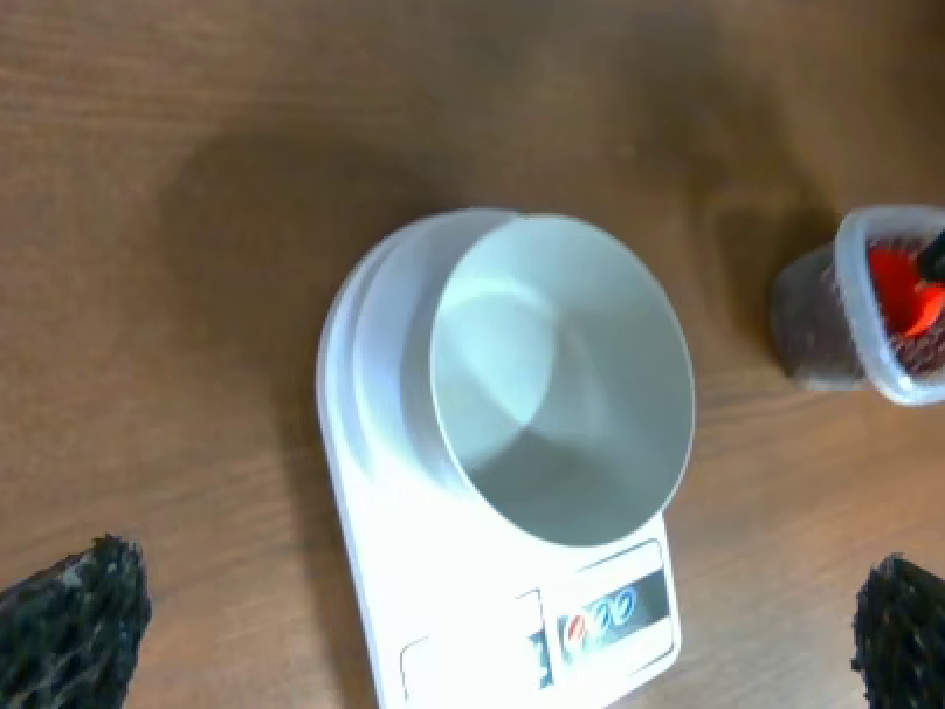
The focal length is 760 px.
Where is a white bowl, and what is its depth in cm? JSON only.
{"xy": [564, 387], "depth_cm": 32.1}
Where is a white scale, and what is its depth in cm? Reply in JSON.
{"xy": [522, 628], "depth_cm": 30.8}
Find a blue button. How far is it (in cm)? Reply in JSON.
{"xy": [625, 595], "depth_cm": 34.3}
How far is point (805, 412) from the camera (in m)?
0.487
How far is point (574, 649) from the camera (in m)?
0.323
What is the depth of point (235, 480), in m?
0.277
